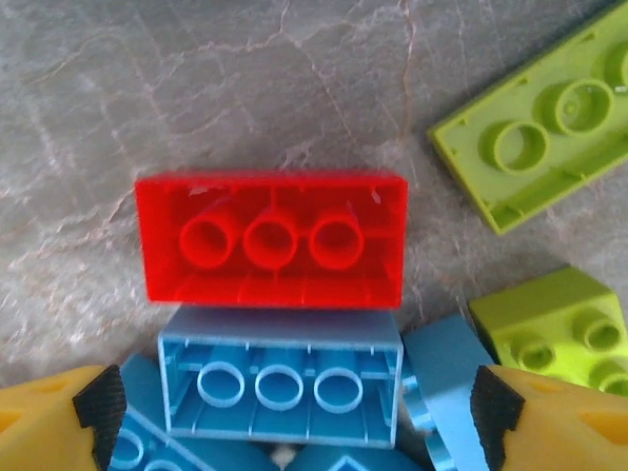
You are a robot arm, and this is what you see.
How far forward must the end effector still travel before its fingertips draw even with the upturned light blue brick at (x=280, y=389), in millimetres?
14 mm
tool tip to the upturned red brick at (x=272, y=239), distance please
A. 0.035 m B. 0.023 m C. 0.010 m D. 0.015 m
A
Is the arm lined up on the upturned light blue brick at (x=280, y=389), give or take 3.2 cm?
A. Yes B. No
A
